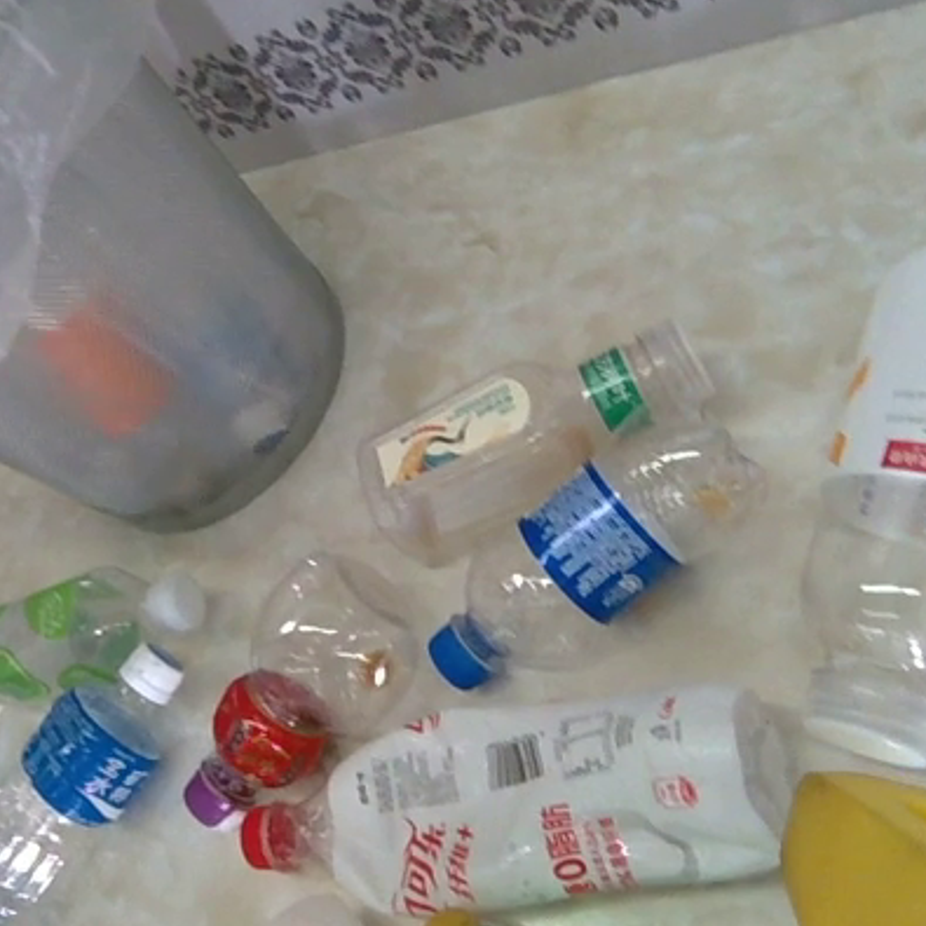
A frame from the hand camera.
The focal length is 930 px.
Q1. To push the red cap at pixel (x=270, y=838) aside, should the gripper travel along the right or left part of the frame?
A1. left

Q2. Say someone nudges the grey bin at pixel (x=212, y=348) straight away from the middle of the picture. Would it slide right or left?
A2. left

